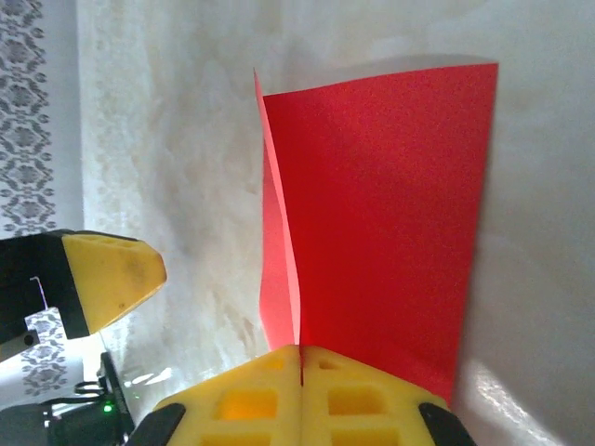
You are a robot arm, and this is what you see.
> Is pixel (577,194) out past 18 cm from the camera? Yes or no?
No
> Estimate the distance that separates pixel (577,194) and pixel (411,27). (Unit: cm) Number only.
6.0
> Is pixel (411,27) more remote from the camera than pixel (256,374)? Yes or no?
Yes
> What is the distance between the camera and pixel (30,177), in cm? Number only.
57.0
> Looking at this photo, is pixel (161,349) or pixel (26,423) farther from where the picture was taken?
pixel (26,423)
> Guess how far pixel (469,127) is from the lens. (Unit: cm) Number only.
8.8
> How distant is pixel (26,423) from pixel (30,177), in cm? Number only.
36.1
